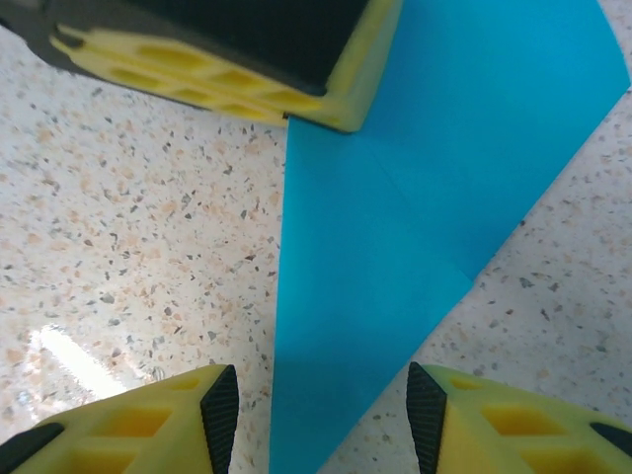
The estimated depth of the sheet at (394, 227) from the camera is 5.2 in.
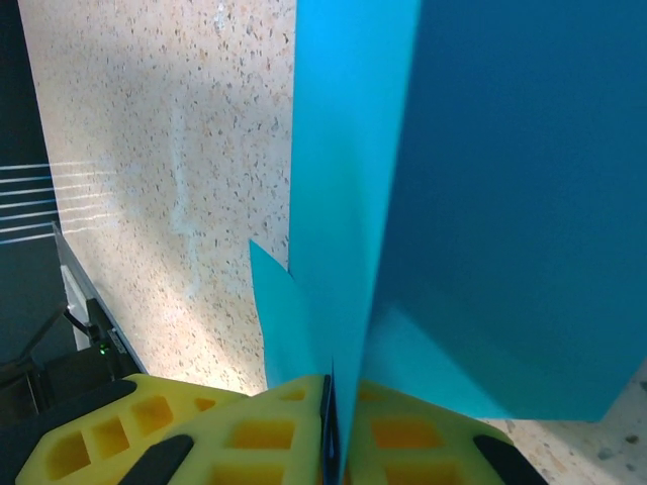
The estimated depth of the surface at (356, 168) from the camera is 4.3 in.
